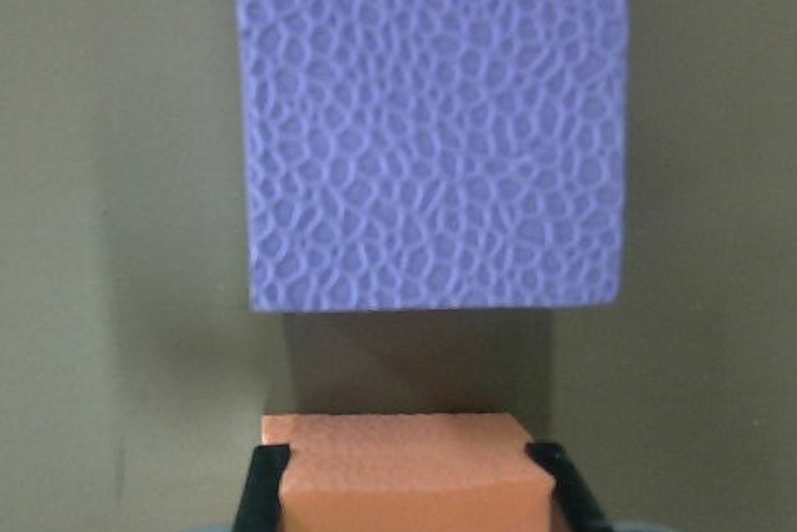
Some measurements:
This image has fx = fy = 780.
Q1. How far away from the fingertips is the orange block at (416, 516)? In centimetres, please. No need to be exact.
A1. 2

